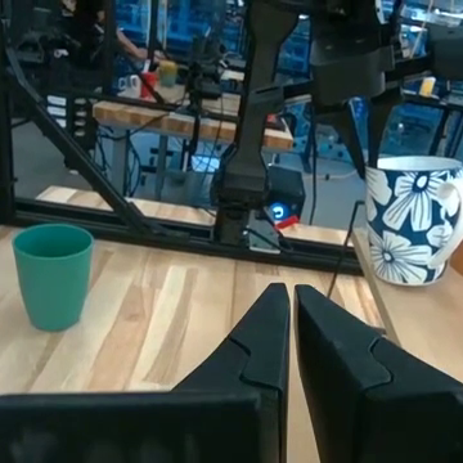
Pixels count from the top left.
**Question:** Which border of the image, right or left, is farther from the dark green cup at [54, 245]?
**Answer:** right

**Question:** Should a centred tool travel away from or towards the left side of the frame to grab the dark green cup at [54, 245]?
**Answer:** towards

